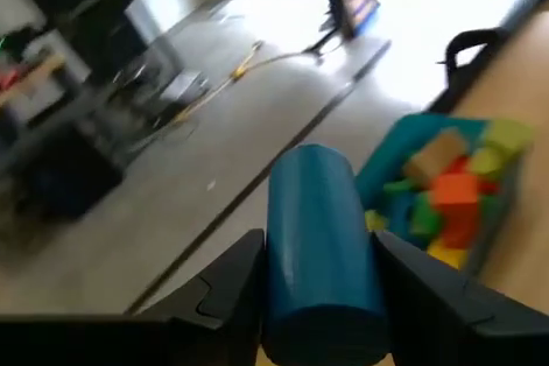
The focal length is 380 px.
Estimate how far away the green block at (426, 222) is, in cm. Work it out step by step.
Physical size ~ 3.1 cm
Opposite edges: (424, 237), (429, 202)
Apparent size = sqrt((429 - 424)**2 + (237 - 202)**2) = 35 px
Depth = focal length * physical size / apparent size = 380 * 3.1 / 35 = 33.7 cm
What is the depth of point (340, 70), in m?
2.527
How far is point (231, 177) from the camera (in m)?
2.167
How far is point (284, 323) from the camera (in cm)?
7.8
